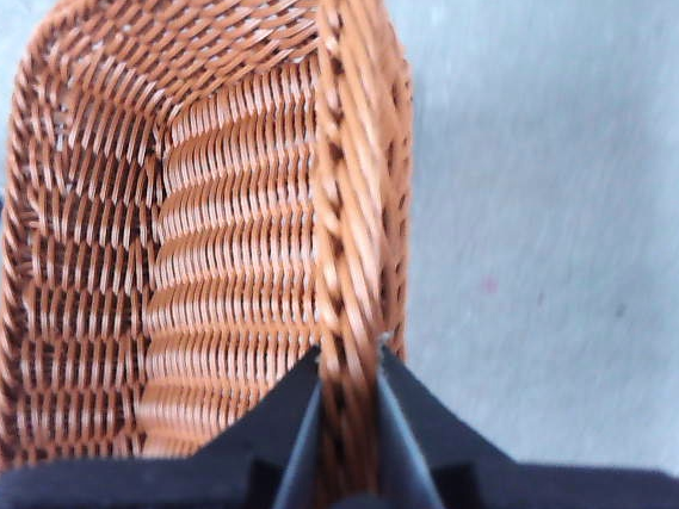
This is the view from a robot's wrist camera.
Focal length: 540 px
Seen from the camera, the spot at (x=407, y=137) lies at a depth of 15.3 cm.
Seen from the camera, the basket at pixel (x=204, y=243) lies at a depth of 23.1 cm.
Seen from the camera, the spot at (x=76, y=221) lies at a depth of 23.8 cm.
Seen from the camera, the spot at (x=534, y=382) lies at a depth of 37.3 cm.
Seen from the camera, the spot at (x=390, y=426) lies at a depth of 10.2 cm.
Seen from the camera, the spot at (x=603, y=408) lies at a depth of 35.6 cm.
